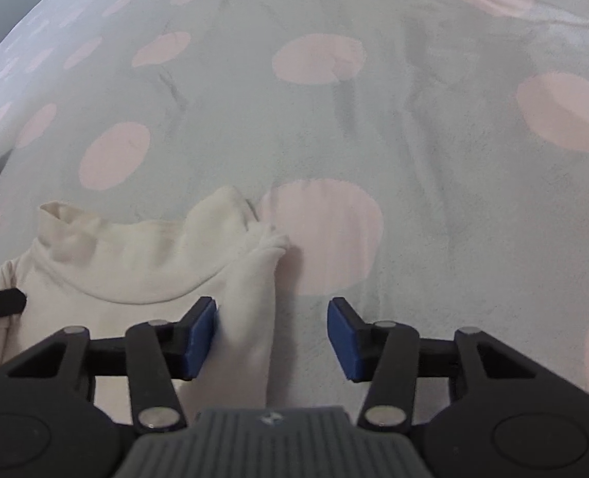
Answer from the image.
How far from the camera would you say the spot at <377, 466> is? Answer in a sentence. The spot at <377, 466> has a depth from the camera of 4.6 cm.
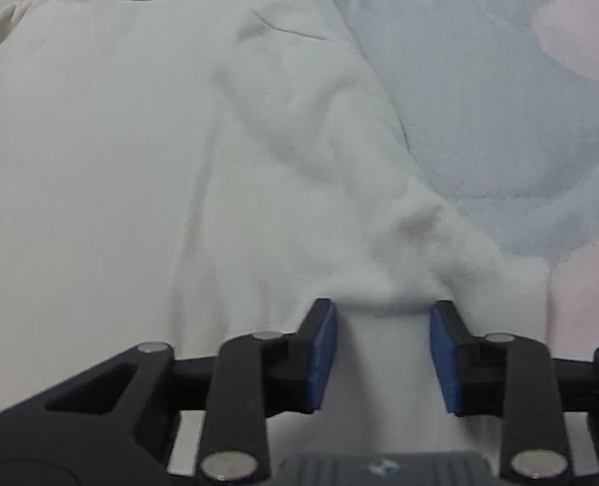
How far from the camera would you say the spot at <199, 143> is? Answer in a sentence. The spot at <199, 143> has a depth from the camera of 23.5 cm.
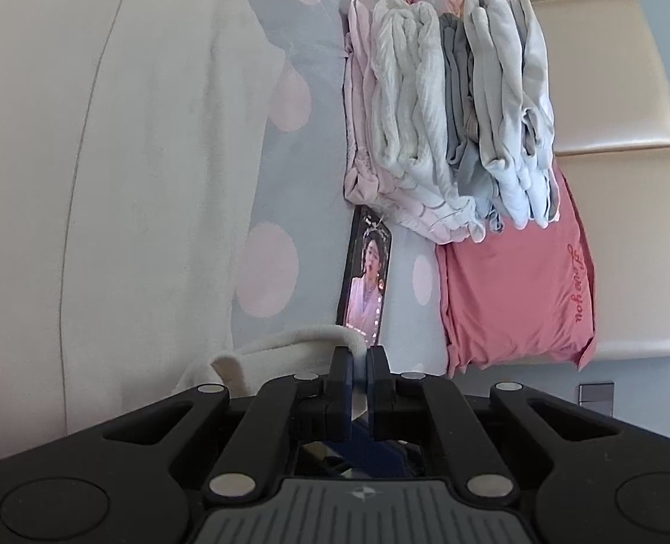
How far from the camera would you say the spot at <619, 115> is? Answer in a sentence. The spot at <619, 115> has a depth from the camera of 81.0 cm.
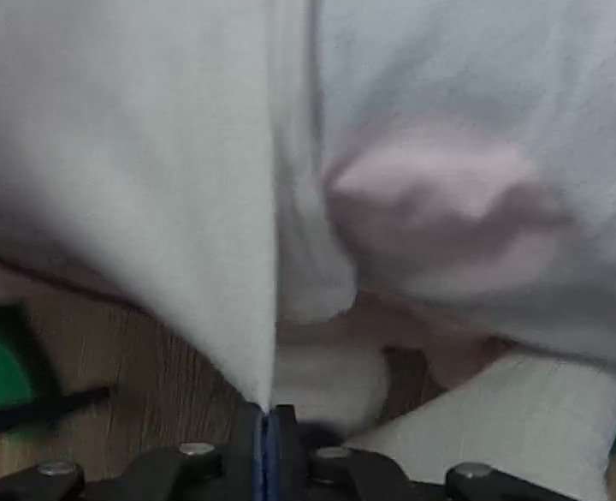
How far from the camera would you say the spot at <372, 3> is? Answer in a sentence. The spot at <372, 3> has a depth from the camera of 13.4 cm.
